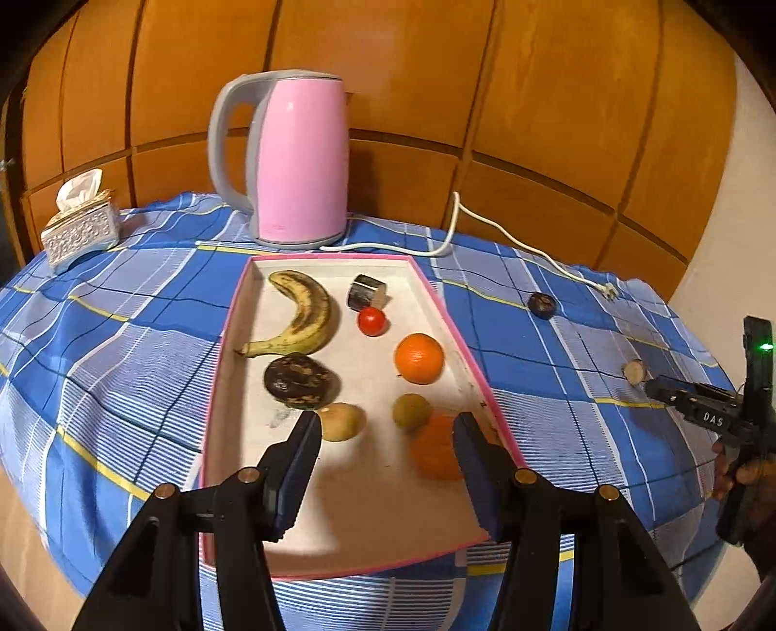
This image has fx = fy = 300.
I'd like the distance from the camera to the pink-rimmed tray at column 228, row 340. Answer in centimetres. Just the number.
21.1

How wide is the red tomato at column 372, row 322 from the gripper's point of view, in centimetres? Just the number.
2.8

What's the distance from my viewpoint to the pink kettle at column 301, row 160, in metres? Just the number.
0.301

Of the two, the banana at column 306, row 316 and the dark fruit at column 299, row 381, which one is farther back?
banana

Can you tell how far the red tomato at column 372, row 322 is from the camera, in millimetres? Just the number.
259

